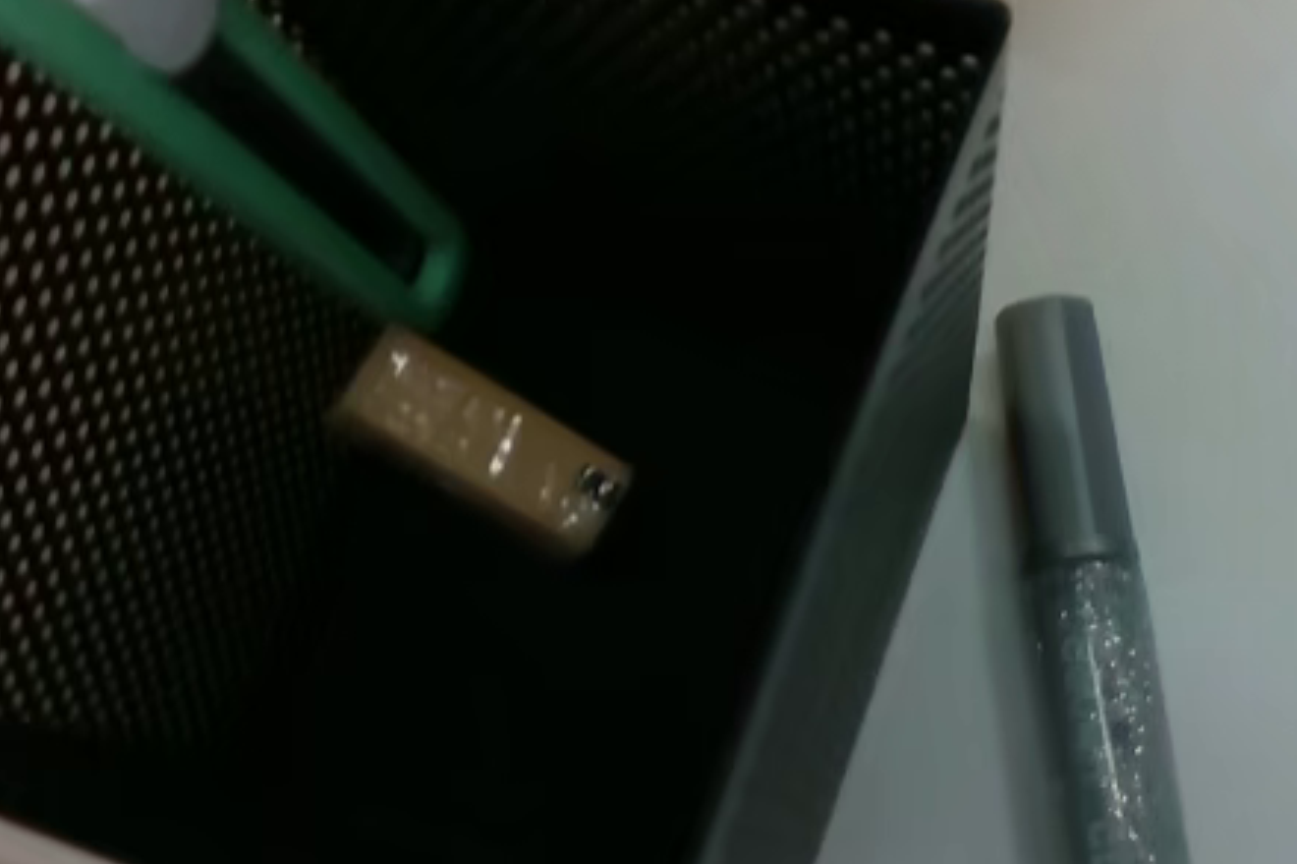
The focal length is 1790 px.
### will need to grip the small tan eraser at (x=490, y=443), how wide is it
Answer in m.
around 0.012 m

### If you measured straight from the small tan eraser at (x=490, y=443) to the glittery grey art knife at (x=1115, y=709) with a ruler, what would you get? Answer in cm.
around 7.7 cm

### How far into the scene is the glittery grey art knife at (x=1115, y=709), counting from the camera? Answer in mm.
around 206 mm

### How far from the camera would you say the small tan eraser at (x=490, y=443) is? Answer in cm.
around 19.9 cm

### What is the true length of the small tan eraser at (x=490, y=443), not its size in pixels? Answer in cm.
around 3.2 cm

